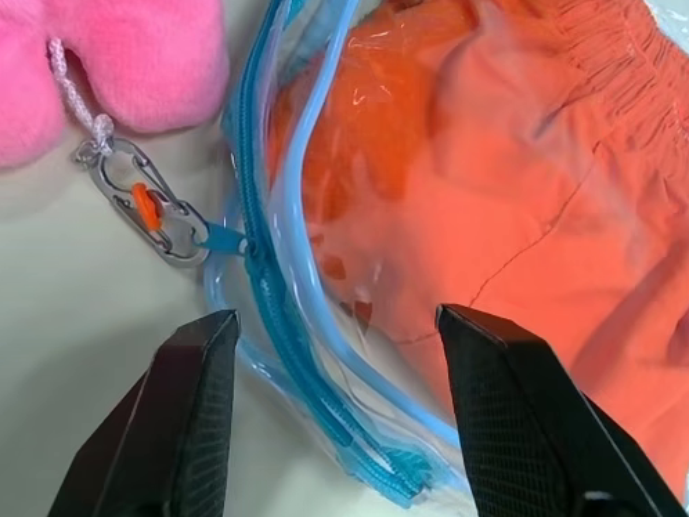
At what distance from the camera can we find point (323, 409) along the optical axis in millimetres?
111

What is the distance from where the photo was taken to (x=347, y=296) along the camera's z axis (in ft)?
0.432

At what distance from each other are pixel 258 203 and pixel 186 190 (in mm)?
34

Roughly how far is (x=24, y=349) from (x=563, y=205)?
0.504ft

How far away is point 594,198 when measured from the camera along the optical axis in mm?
183

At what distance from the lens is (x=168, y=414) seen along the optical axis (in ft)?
0.211

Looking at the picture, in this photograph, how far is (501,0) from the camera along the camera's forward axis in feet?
0.598

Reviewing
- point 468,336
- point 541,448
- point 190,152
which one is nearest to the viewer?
point 541,448

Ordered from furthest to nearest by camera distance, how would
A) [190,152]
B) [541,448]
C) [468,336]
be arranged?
[190,152], [468,336], [541,448]

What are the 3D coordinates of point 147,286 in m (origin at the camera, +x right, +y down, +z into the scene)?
(-0.045, 0.006, 0.122)

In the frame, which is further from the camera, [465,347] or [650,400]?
[650,400]

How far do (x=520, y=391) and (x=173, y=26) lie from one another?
0.331 feet

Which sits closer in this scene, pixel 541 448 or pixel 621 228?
pixel 541 448

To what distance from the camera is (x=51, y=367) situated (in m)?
0.107

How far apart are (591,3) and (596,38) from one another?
12 mm

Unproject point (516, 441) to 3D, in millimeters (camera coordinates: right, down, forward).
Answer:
(22, 23, 70)

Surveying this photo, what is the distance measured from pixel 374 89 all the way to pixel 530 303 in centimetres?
7.3

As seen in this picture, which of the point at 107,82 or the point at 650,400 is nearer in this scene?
the point at 107,82

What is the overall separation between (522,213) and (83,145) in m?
0.119

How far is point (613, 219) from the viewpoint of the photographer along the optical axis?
7.29 inches

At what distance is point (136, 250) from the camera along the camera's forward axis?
12.3 cm

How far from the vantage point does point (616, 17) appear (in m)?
0.204

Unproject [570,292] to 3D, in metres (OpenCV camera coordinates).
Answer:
(0.067, 0.010, 0.165)
